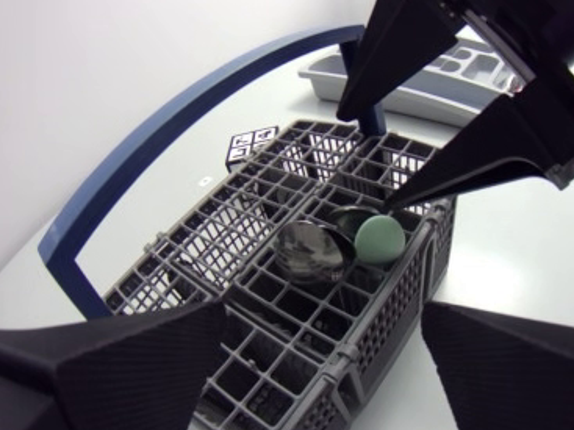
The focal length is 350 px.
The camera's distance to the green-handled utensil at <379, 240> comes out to 0.16 m.
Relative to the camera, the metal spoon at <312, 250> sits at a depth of 0.16 m.
